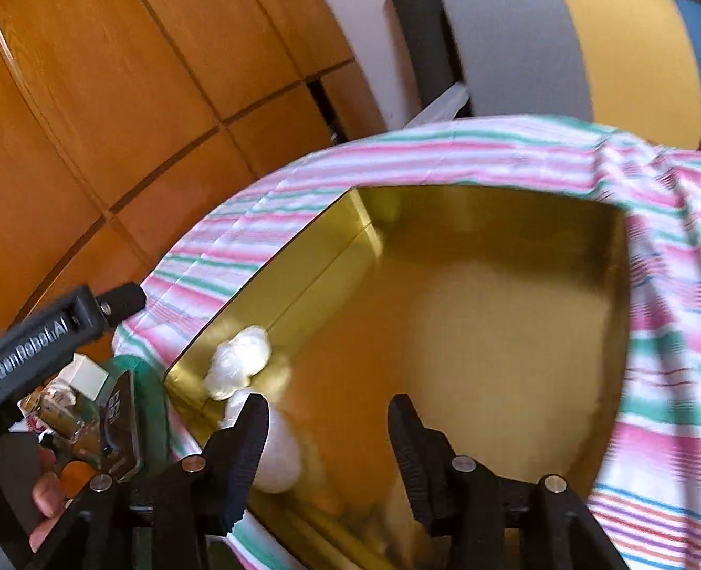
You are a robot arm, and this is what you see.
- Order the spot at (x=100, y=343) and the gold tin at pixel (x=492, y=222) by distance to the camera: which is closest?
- The gold tin at pixel (x=492, y=222).
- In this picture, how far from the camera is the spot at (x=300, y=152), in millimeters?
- About 976 millimeters.
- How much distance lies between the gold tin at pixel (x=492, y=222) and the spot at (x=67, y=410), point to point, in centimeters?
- About 58.8 centimeters.
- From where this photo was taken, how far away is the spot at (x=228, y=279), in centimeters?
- About 40.2 centimeters.
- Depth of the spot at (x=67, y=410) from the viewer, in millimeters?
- About 308 millimeters.
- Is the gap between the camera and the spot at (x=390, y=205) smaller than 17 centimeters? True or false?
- False.
